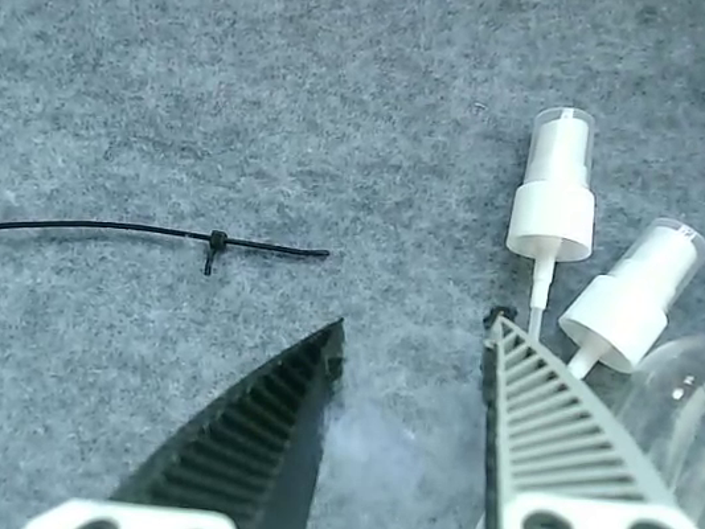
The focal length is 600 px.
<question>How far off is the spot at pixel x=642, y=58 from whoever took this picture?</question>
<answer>~18.8 cm.</answer>
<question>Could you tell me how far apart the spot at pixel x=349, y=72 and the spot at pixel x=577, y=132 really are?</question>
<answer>~7.4 cm.</answer>
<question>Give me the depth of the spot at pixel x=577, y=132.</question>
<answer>~16.9 cm.</answer>
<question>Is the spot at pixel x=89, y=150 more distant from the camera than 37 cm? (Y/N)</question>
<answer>N.</answer>
